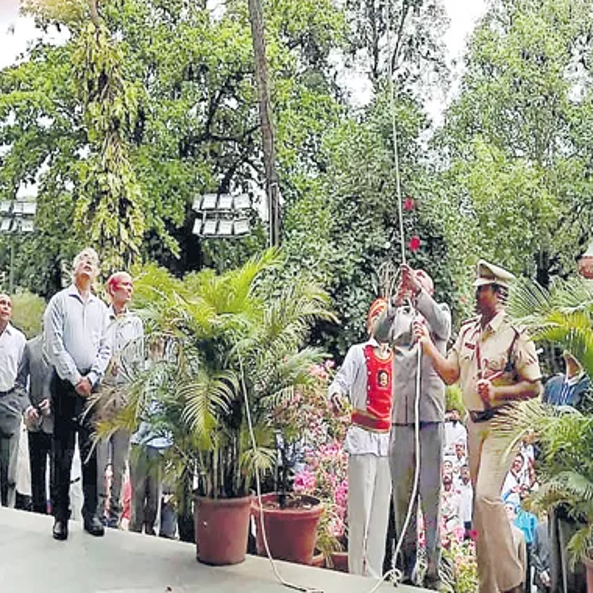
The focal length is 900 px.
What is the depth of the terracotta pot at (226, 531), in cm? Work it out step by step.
Edge pixels: (222, 498), (222, 566)
True size ≈ 25.2 cm
Apparent size = 566 - 498 = 68 px
Depth = focal length · true size / apparent size = 900 · 25.2 / 68 = 333.5 cm
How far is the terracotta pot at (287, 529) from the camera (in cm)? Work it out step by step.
Edge pixels: (251, 513), (323, 513)
True size ≈ 27.3 cm
Apparent size = 323 - 251 = 72 px
Depth = focal length · true size / apparent size = 900 · 27.3 / 72 = 341.2 cm
